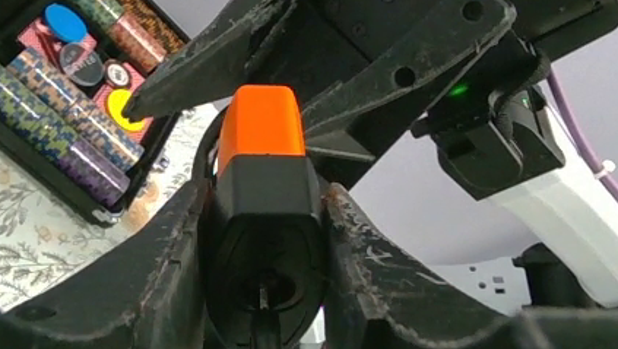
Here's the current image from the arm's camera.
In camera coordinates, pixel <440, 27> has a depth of 22.0 cm.
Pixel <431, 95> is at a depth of 23.5 cm.
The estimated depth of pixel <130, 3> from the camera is 71.8 cm.
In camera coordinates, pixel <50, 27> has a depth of 63.0 cm.
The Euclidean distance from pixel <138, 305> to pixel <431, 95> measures 17.8 cm.
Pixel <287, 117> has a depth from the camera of 13.5 cm.
